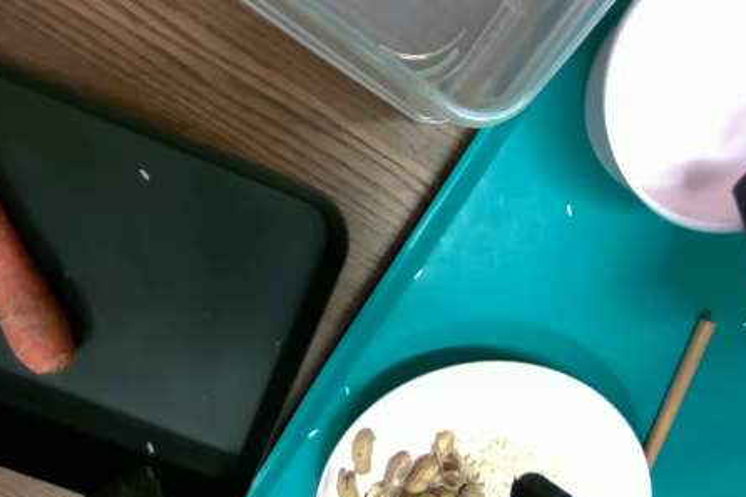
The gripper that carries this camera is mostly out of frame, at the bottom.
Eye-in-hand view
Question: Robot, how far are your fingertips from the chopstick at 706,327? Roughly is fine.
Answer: 11 in

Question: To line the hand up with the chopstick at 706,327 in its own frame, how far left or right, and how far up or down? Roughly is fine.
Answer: right 8 in; down 3 in

